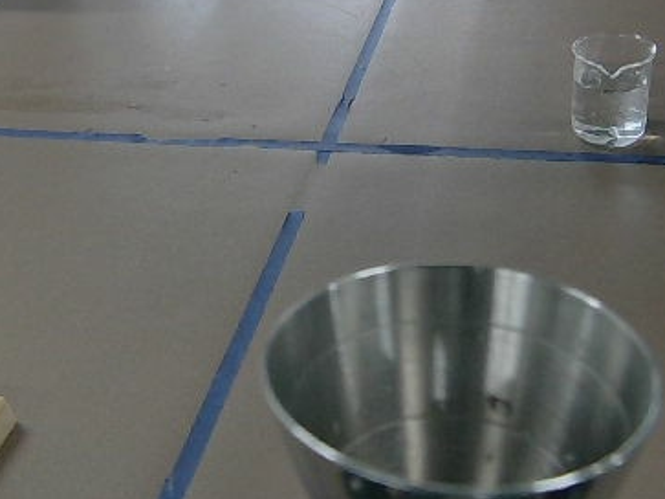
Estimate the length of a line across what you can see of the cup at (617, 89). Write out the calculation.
Real span ≈ 4.4 cm
Edge pixels: (574, 89), (647, 89)
Apparent span = 647 - 574 = 73 px
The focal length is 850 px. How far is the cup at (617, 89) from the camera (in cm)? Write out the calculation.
Depth = focal length · real span / apparent span = 850 · 4.4 / 73 = 51.2 cm
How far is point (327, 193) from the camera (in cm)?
52.0
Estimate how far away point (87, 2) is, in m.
0.81
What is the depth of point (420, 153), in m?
0.55
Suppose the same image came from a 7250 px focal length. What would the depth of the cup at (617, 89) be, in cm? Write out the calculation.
Depth = focal length · real span / apparent span = 7250 · 4.4 / 73 = 437.0 cm
